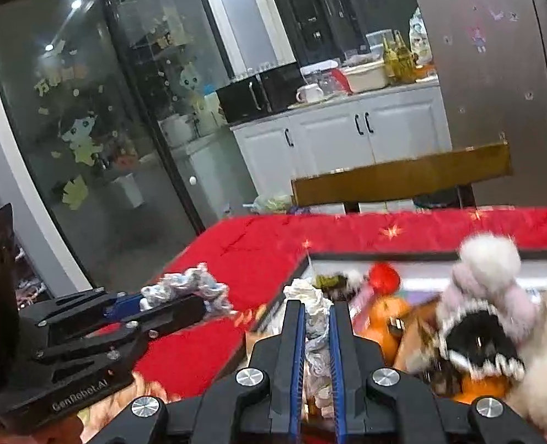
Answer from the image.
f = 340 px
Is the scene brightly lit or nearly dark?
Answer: Brightly lit
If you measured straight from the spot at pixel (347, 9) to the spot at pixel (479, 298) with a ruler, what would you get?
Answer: ~2.05 metres
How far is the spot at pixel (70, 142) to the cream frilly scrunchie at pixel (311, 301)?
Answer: ~1.72 metres
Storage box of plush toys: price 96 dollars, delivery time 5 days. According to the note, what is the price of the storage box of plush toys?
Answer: 96 dollars
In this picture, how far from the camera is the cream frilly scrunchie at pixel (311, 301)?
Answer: ~0.13 metres
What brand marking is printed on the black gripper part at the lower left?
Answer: It is marked with the words "intel REALSENSE".
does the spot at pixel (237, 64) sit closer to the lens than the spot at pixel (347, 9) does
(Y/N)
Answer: N
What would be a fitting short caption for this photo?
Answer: Robot gripper beside a box of soft toys
